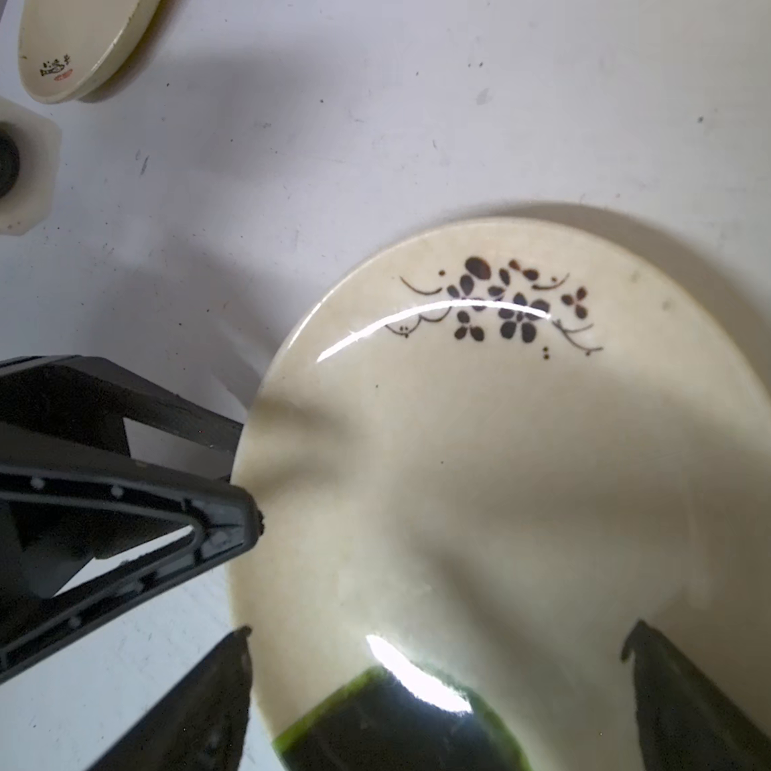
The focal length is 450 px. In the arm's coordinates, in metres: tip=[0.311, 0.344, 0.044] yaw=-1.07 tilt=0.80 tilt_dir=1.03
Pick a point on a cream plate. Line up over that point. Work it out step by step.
Cream plate: at (520, 467)
Spot straight below the gripper: (490, 625)
Error right in the picture ≈ 0.009 m
Error up in the picture ≈ 0.038 m
Picture right, in the arm's axes = (cos(yaw), sin(yaw)) = (cos(-1.07), sin(-1.07)) = (0.480, -0.877)
Picture up, in the arm's axes = (-sin(yaw), cos(yaw)) = (0.877, 0.480)
Move = error right · picture right + error up · picture up = 0.009 · (0.480, -0.877) + 0.038 · (0.877, 0.480) = (0.038, 0.010) m
Target = tip + move = (0.311, 0.344) + (0.038, 0.010) = (0.349, 0.354) m
Distance to move = √(0.038² + 0.010²) = 0.039 m
Already lined up (within 0.02 m)? 0.039 ≥ 0.02, so no
